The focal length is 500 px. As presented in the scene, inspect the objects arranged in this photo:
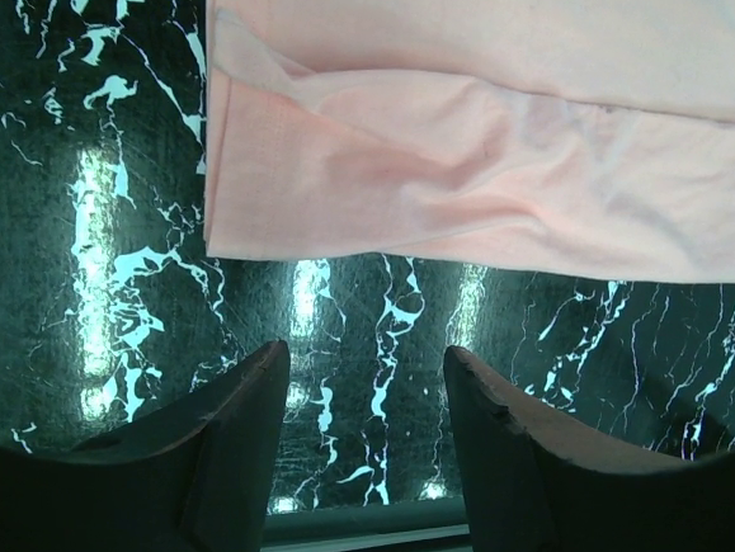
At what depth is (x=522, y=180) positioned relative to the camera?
0.886 ft

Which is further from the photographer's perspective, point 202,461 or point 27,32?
point 27,32

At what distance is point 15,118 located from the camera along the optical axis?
0.684ft

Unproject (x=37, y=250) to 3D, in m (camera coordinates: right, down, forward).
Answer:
(-0.149, -0.011, 0.223)

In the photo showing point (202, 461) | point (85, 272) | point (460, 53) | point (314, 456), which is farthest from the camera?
point (314, 456)

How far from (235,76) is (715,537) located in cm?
22.1

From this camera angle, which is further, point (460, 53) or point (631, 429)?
point (631, 429)

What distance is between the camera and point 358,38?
24.1cm

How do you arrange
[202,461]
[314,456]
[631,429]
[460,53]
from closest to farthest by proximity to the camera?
[202,461], [460,53], [314,456], [631,429]

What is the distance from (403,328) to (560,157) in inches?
5.05

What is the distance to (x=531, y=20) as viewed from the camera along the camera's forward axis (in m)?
0.26

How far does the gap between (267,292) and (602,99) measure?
0.22m

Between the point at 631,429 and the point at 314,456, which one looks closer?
the point at 314,456

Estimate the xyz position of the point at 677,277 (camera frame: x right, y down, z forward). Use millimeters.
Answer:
(216, 1, 340)

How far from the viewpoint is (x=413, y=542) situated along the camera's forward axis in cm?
33.7

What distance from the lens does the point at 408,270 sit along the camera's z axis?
0.28 meters

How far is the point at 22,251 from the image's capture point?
0.725 feet

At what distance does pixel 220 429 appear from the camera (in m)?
0.09

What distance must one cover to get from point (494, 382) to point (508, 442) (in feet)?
0.09

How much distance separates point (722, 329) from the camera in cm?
37.6

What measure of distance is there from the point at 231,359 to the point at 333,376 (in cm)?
5.8

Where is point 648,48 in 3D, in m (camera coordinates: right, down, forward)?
(0.165, -0.134, 0.290)

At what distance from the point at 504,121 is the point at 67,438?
0.27m
